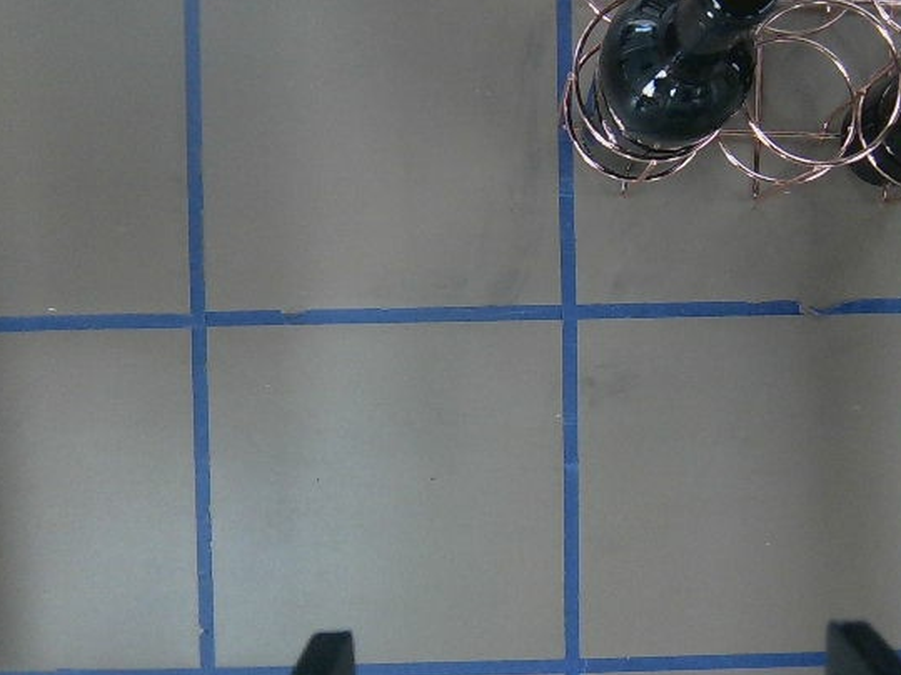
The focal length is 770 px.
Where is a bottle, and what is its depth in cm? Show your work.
Location: (674, 75)
Edge pixels: (610, 27), (752, 71)
Apparent span = √((752 − 610)² + (71 − 27)²) = 149 px
Actual span ≈ 6.7 cm
Depth = focal length × actual span ÷ apparent span = 770 × 6.7 ÷ 149 = 34.6 cm
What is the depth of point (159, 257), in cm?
50.6
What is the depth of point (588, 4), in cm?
50.4
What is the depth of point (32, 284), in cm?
50.5
